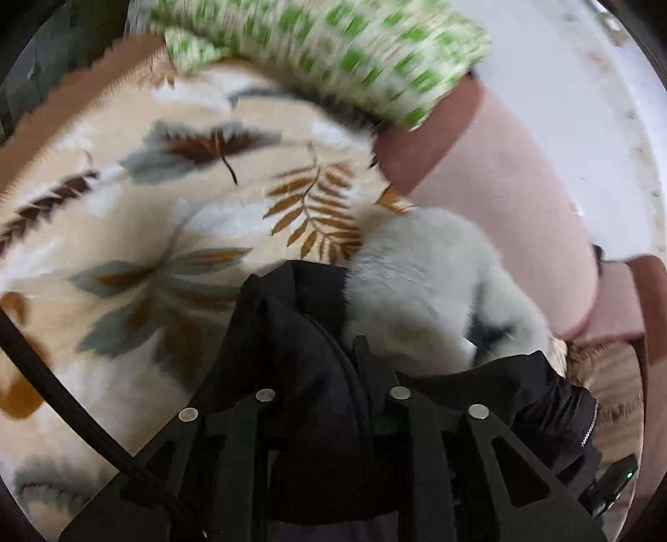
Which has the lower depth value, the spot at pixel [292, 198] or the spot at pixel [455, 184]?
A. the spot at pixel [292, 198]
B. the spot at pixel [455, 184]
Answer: A.
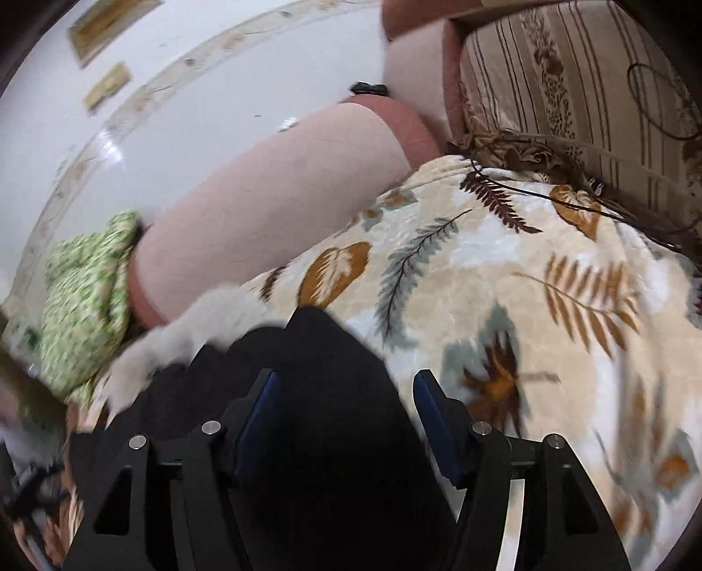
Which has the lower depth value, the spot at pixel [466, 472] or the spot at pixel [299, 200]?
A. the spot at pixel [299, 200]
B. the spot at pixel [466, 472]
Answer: B.
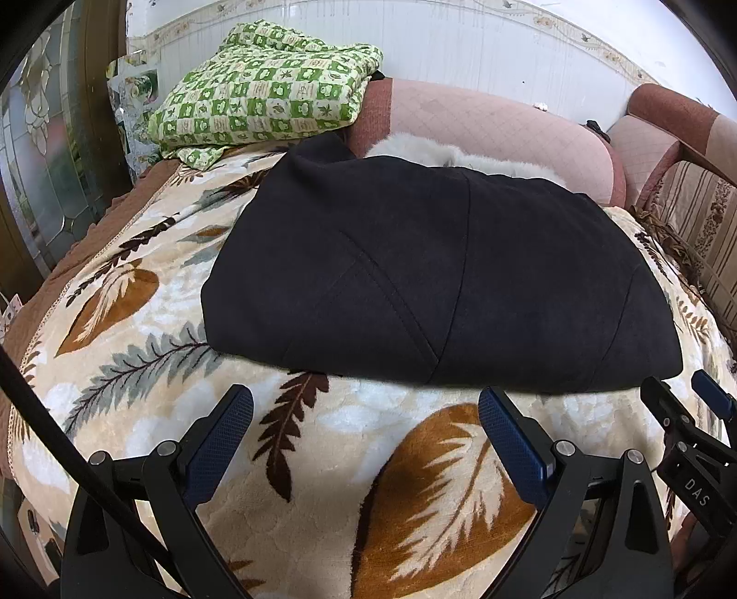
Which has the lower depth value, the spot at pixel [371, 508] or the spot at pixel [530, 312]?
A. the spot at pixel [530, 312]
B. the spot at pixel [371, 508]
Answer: B.
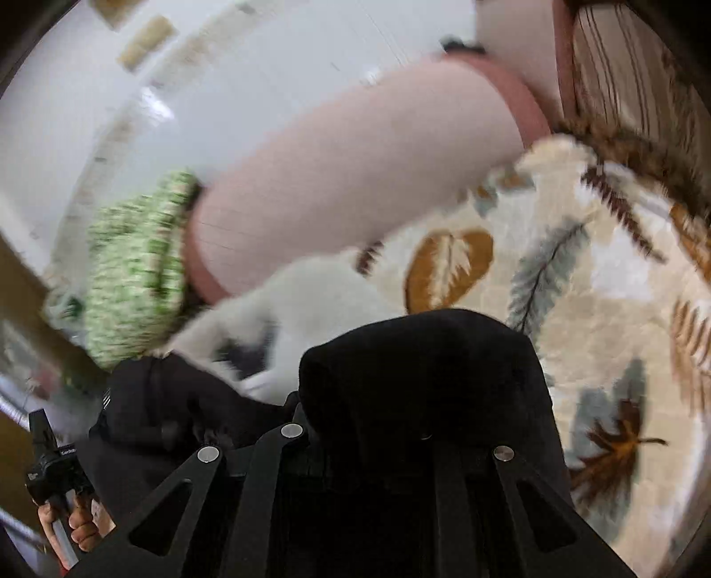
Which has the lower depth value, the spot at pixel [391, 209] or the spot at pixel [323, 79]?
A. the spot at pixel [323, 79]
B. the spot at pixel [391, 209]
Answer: B.
